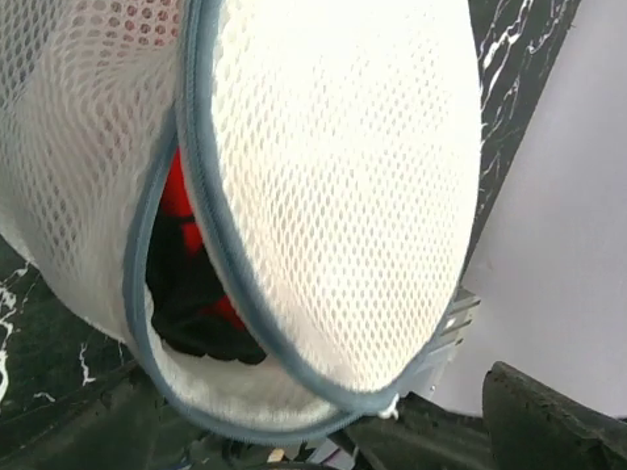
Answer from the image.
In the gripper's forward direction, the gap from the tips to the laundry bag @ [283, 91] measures 0.042m.
